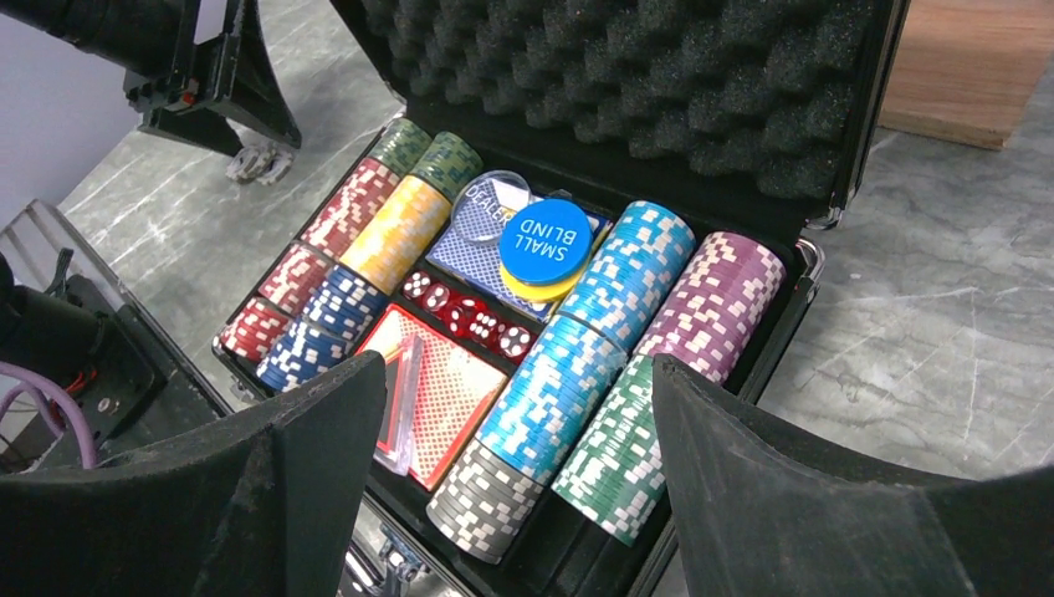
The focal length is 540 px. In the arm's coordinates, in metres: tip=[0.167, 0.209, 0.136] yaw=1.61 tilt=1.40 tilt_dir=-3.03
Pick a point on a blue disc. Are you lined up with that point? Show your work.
Blue disc: pixel (547, 236)
Where the gripper would land, going straight down: (597, 438)
Gap right in the image ≈ -0.022 m
Gap up in the image ≈ 0.107 m
Image right, in the arm's axes = (cos(yaw), sin(yaw)) = (cos(1.61), sin(1.61)) = (-0.039, 0.999)
Image up, in the arm's axes = (-sin(yaw), cos(yaw)) = (-0.999, -0.039)
Move = gap right × image right + gap up × image up = -0.022 × (-0.039, 0.999) + 0.107 × (-0.999, -0.039) = (-0.106, -0.026) m
New position = tip + move = (0.167, 0.209) + (-0.106, -0.026) = (0.061, 0.183) m
Length of the move = √((-0.106)² + (-0.026)²) = 0.109 m
Lined up (within 0.02 m)? 0.109 ≥ 0.02, so no
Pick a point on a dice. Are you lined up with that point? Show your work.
Dice: pixel (513, 341)
Where the gripper would land, going straight down: (597, 438)
Gap right in the image ≈ -0.046 m
Gap up in the image ≈ 0.057 m
Image right, in the arm's axes = (cos(yaw), sin(yaw)) = (cos(1.61), sin(1.61)) = (-0.039, 0.999)
Image up, in the arm's axes = (-sin(yaw), cos(yaw)) = (-0.999, -0.039)
Move = gap right × image right + gap up × image up = -0.046 × (-0.039, 0.999) + 0.057 × (-0.999, -0.039) = (-0.055, -0.048) m
New position = tip + move = (0.167, 0.209) + (-0.055, -0.048) = (0.112, 0.161) m
Length of the move = √((-0.055)² + (-0.048)²) = 0.073 m
Lined up (within 0.02 m)? 0.073 ≥ 0.02, so no
